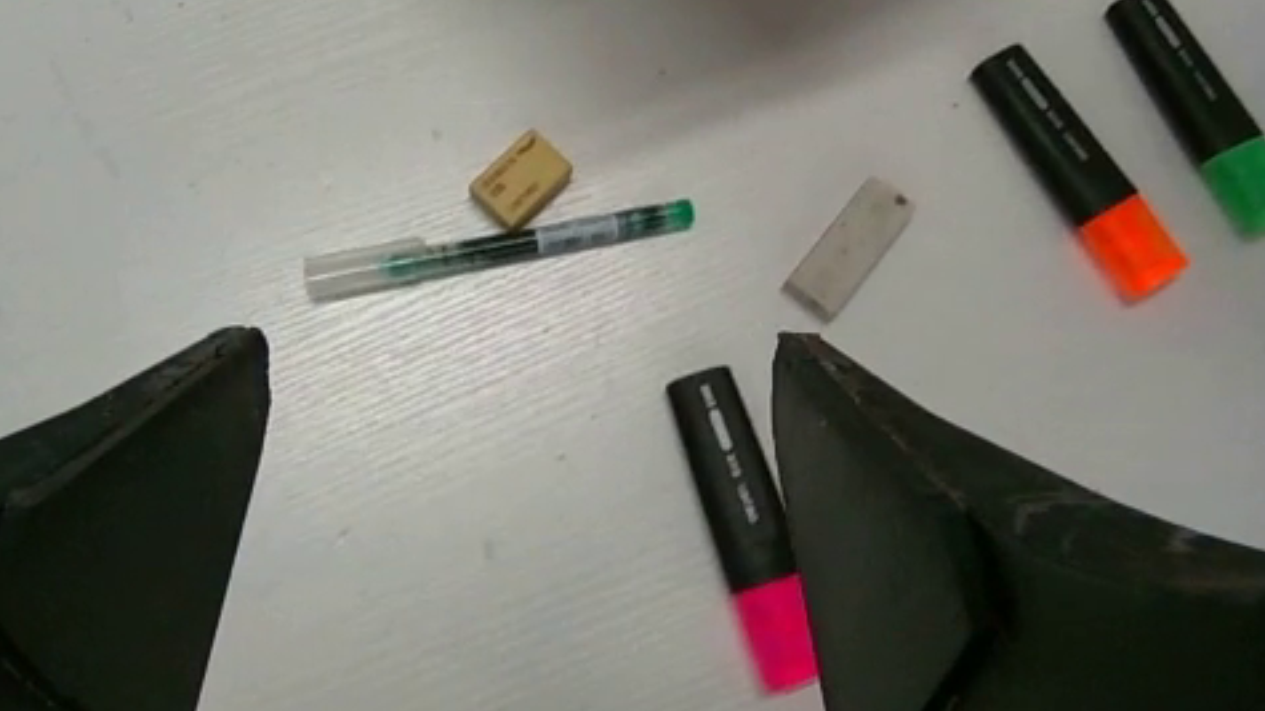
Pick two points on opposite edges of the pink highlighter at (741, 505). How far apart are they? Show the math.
Real size ~ 10.4 cm
Opposite edges: (700, 374), (798, 684)
Size in pixels = sqrt((798 - 700)**2 + (684 - 374)**2) = 325 px
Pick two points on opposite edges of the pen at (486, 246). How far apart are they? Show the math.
Real size ~ 14.2 cm
Opposite edges: (304, 282), (691, 207)
Size in pixels = sqrt((691 - 304)**2 + (282 - 207)**2) = 394 px
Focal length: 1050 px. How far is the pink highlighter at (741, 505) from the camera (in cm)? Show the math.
Depth = focal length * real size / size in pixels = 1050 * 10.4 / 325 = 33.6 cm
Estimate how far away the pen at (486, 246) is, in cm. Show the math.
Depth = focal length * real size / size in pixels = 1050 * 14.2 / 394 = 37.8 cm
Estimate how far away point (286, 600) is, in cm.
34.5
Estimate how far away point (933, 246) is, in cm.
39.3
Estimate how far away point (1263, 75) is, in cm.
42.2
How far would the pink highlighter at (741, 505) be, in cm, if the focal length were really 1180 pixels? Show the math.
Depth = focal length * real size / size in pixels = 1180 * 10.4 / 325 = 37.8 cm
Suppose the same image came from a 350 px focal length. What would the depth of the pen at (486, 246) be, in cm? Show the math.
Depth = focal length * real size / size in pixels = 350 * 14.2 / 394 = 12.6 cm
